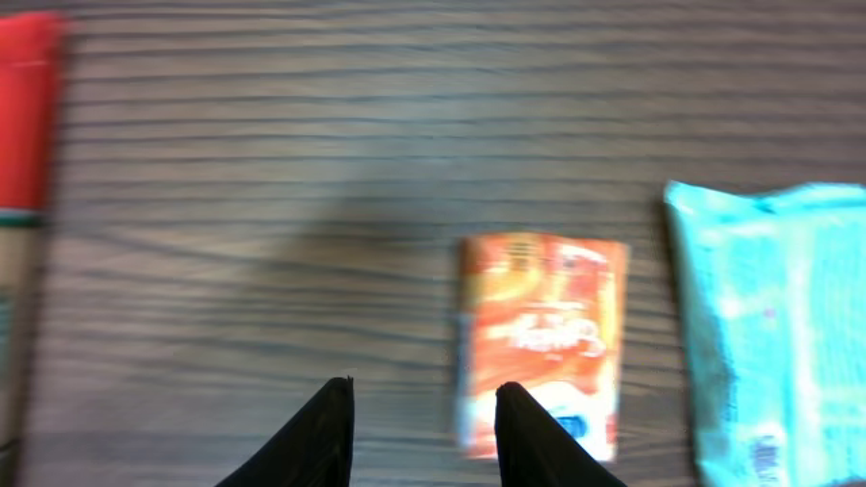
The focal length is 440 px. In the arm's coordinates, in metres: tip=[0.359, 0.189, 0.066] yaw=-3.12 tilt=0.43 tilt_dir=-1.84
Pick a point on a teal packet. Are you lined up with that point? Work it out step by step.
Teal packet: pixel (771, 248)
Where the gripper would land: (404, 331)
Gap right in the picture ≈ 0.127 m
Gap up in the picture ≈ 0.032 m
Picture right, in the arm's axes = (cos(yaw), sin(yaw)) = (cos(-3.12), sin(-3.12)) = (-1.000, -0.022)
Picture up, in the arm's axes = (-sin(yaw), cos(yaw)) = (0.022, -1.000)
Move = gap right × picture right + gap up × picture up = 0.127 × (-1.000, -0.022) + 0.032 × (0.022, -1.000) = (-0.126, -0.035) m
New position = tip + move = (0.359, 0.189) + (-0.126, -0.035) = (0.233, 0.154) m
Distance to move = √((-0.126)² + (-0.035)²) = 0.131 m
Lined up (within 0.02 m)? 0.131 ≥ 0.02, so no
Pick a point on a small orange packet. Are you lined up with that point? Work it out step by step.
Small orange packet: pixel (545, 279)
Where the gripper would land: (404, 331)
Gap right in the picture ≈ 0.043 m
Gap up in the picture ≈ 0.022 m
Picture right, in the arm's axes = (cos(yaw), sin(yaw)) = (cos(-3.12), sin(-3.12)) = (-1.000, -0.022)
Picture up, in the arm's axes = (-sin(yaw), cos(yaw)) = (0.022, -1.000)
Move = gap right × picture right + gap up × picture up = 0.043 × (-1.000, -0.022) + 0.022 × (0.022, -1.000) = (-0.043, -0.023) m
New position = tip + move = (0.359, 0.189) + (-0.043, -0.023) = (0.316, 0.166) m
Distance to move = √((-0.043)² + (-0.023)²) = 0.049 m
Lined up (within 0.02 m)? 0.049 ≥ 0.02, so no
